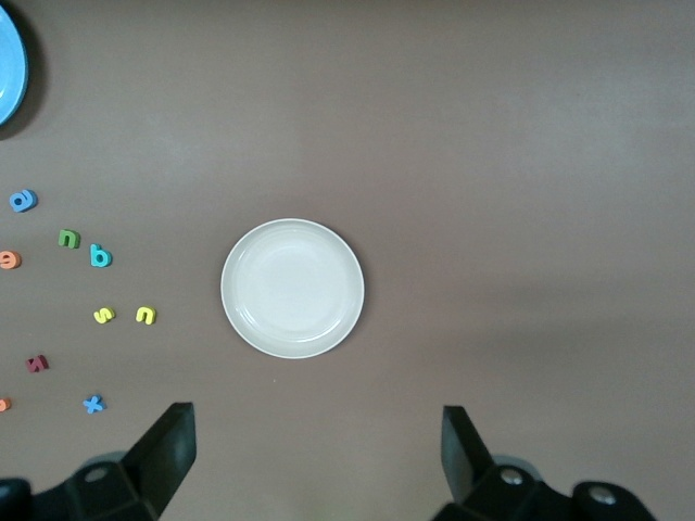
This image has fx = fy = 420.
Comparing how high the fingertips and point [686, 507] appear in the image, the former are higher.
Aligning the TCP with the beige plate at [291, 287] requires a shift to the left.
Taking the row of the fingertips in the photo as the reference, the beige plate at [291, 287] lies above it.
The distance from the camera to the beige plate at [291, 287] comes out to 60.1 centimetres.
